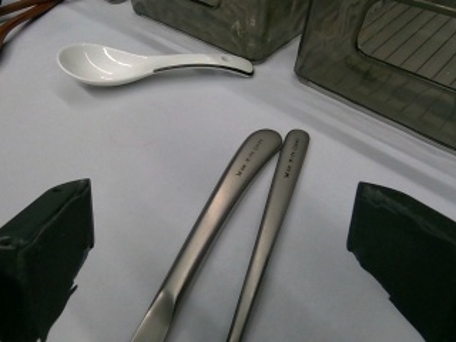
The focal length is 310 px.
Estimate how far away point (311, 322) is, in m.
0.12
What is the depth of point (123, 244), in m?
0.14
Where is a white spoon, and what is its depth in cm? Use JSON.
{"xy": [97, 64], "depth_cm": 22.0}
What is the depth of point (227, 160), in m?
0.17
